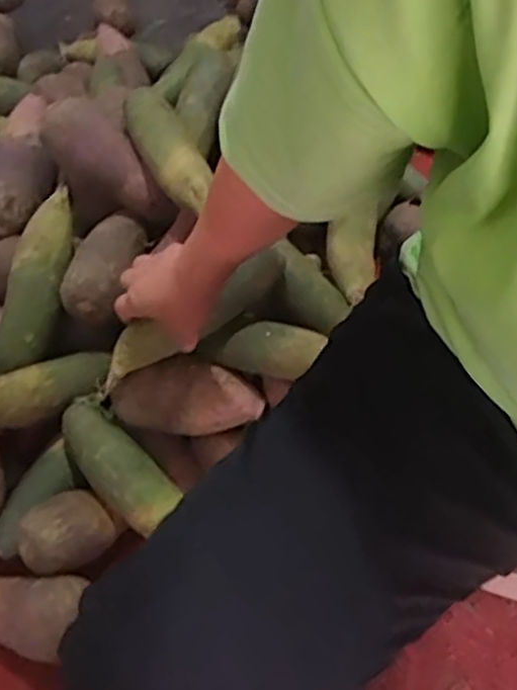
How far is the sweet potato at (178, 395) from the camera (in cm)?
72.2
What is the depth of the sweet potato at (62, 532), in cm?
69.7
